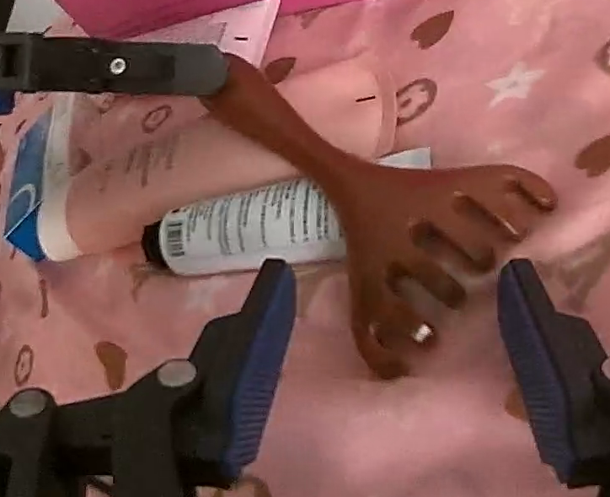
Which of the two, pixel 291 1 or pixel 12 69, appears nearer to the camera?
pixel 12 69

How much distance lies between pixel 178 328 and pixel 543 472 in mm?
124

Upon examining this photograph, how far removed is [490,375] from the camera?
4.39 inches

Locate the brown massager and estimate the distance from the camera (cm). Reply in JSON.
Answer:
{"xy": [414, 229], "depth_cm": 13.1}

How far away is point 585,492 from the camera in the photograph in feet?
0.29

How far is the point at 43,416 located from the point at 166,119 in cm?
21.3

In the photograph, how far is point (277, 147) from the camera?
0.16m

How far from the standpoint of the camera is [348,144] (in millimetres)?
166

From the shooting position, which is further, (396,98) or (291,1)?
(291,1)

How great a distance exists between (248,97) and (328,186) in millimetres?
49

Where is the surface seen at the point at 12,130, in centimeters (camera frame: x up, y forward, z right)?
(9.6, 43.5, -28.7)

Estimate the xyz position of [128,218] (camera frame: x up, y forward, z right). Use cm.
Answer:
(0.9, 19.8, -7.0)

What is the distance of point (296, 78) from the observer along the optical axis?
0.20m

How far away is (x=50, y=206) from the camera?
21.9 centimetres

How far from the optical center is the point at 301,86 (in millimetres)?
192

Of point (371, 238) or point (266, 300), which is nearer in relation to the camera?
point (266, 300)

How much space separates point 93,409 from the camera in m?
0.08

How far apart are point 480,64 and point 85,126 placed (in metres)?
0.23
